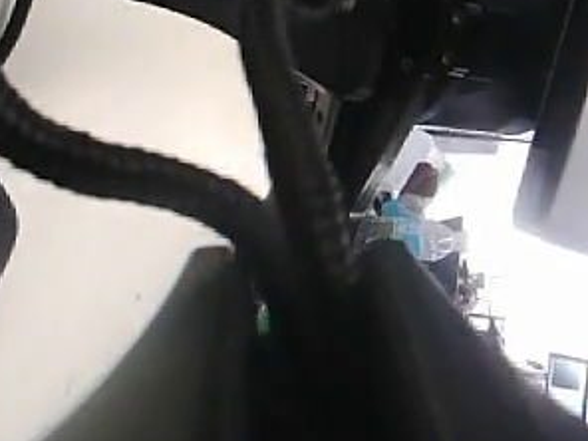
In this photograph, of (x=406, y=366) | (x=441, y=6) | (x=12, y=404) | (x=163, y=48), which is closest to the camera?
(x=406, y=366)

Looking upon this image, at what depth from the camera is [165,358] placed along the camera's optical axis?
0.090 metres

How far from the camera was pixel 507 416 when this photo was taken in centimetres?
7.8

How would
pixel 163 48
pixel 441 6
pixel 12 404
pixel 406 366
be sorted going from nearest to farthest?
1. pixel 406 366
2. pixel 441 6
3. pixel 12 404
4. pixel 163 48

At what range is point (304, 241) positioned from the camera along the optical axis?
10.1 centimetres

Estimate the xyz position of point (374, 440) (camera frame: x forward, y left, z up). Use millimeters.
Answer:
(95, -8, -20)

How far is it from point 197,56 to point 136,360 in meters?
0.608

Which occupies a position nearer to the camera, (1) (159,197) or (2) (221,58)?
(1) (159,197)

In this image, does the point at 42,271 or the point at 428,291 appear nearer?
the point at 428,291

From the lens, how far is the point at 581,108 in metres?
0.266

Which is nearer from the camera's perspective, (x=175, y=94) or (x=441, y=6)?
(x=441, y=6)

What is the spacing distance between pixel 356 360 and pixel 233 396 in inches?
0.78

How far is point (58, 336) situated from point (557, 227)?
0.309m

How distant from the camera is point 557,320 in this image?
13.255 ft

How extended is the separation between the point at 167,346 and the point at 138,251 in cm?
53.0

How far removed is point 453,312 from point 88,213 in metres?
0.450

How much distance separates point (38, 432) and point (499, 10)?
1.132 ft

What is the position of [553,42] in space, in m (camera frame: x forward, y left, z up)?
(0.271, -0.073, 0.050)

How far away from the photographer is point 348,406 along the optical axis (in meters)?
0.100

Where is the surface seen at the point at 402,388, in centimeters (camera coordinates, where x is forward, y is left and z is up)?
(8.4, -0.9, -1.4)

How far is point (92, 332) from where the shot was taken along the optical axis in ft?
1.836

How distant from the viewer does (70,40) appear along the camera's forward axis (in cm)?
47.7

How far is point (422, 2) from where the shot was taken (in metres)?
0.256
